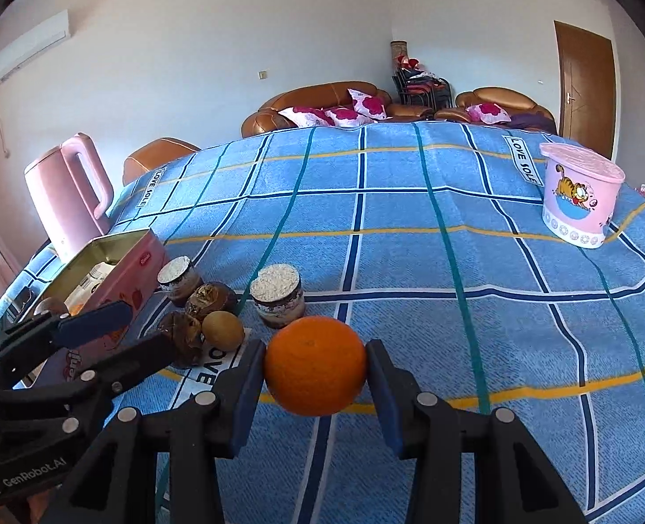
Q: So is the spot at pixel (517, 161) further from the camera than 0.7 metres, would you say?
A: no
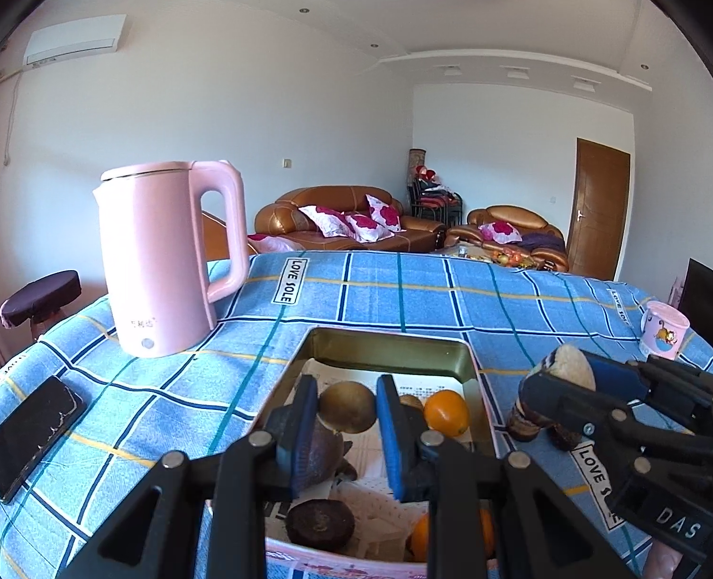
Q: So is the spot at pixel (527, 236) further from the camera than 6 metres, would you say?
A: no
